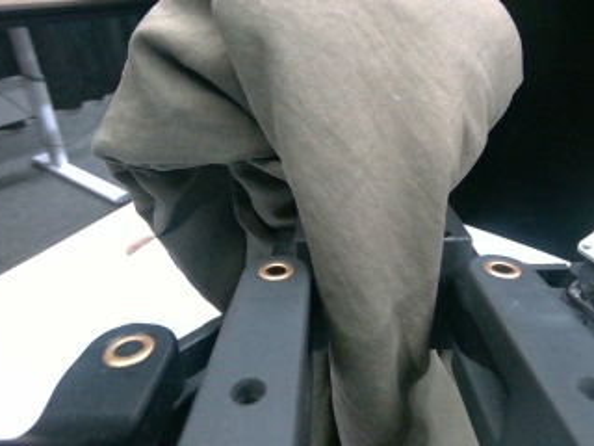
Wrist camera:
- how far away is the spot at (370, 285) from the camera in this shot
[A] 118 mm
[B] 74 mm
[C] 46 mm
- B
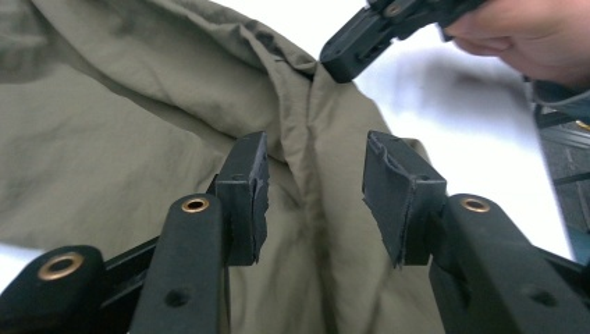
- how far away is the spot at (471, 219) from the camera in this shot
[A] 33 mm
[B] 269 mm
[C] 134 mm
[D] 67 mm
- D
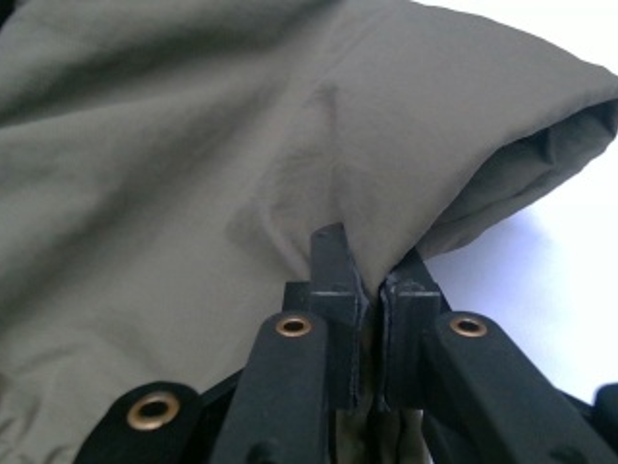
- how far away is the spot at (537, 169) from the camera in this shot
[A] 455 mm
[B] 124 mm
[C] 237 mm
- B
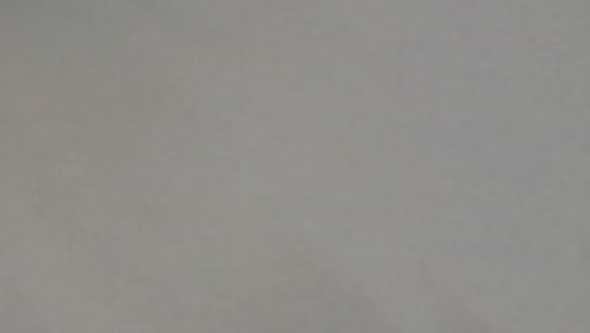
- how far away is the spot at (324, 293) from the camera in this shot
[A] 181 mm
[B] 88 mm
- A
